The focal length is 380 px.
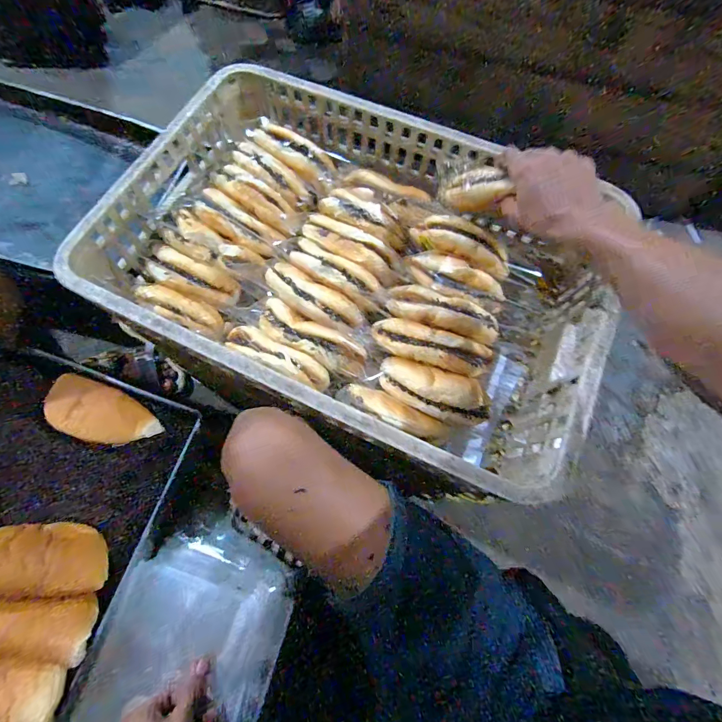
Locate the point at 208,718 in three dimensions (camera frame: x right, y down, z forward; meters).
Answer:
(-0.154, 0.360, 0.388)

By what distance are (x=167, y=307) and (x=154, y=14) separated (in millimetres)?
1234

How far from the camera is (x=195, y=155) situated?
531mm

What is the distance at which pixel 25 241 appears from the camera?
0.679 meters

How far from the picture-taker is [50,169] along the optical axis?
75.2 cm

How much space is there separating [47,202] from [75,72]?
27.97 inches

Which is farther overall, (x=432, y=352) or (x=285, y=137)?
(x=285, y=137)

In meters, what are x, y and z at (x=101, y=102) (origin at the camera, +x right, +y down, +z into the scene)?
(-0.829, -0.825, 1.169)

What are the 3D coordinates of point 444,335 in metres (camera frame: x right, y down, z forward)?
(0.101, -0.031, 0.467)

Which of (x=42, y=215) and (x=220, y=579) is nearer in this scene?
(x=220, y=579)

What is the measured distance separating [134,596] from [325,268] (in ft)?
1.435

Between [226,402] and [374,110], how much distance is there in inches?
23.14

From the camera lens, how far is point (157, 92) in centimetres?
120.0

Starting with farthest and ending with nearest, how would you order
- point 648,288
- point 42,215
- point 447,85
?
point 42,215
point 447,85
point 648,288

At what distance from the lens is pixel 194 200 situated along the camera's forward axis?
1.710 ft

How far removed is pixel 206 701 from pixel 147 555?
0.158 metres

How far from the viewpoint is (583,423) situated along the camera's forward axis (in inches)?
14.93

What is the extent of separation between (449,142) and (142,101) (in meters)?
1.206

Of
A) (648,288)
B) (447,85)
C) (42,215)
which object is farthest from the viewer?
(42,215)

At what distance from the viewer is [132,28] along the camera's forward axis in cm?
109.3

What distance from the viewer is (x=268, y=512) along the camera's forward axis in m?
0.344

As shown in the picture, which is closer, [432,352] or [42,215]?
[432,352]

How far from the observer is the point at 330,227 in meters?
0.515
